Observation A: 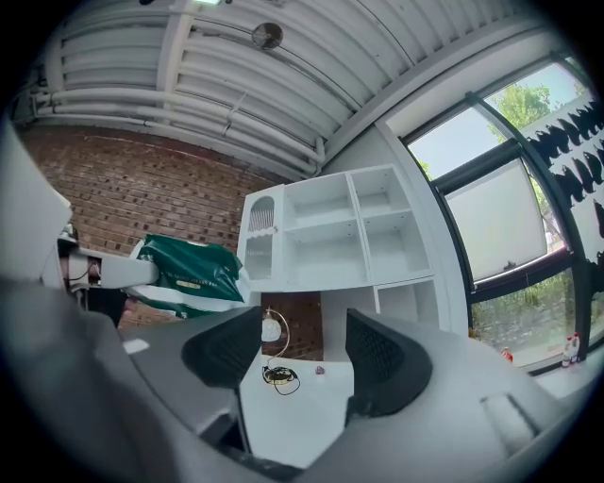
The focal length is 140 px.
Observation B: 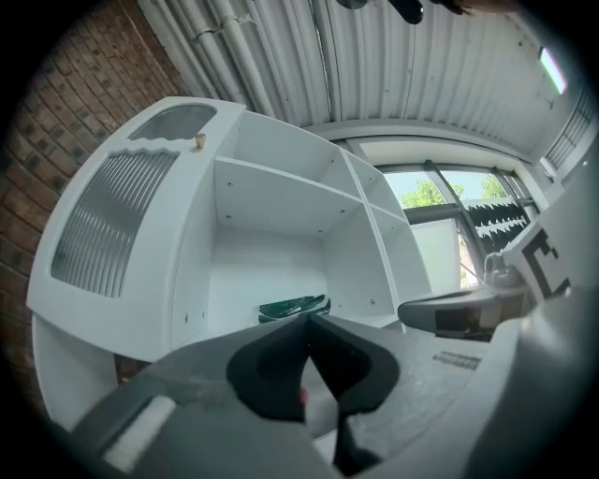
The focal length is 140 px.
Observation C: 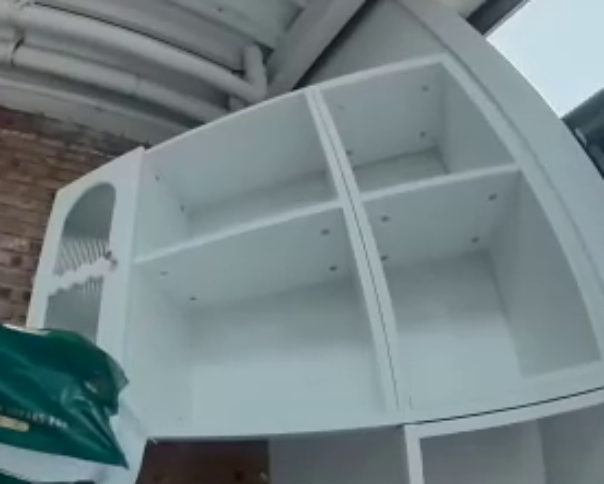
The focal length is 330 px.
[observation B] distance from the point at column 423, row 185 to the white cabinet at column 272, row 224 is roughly 1.698 m
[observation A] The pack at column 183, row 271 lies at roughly 0.142 m from the camera.
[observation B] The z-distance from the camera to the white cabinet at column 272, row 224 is 0.438 m.
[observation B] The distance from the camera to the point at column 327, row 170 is 0.574 m.
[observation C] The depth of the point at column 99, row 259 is 0.565 m.
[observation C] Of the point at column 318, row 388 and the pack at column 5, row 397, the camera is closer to the pack at column 5, row 397.
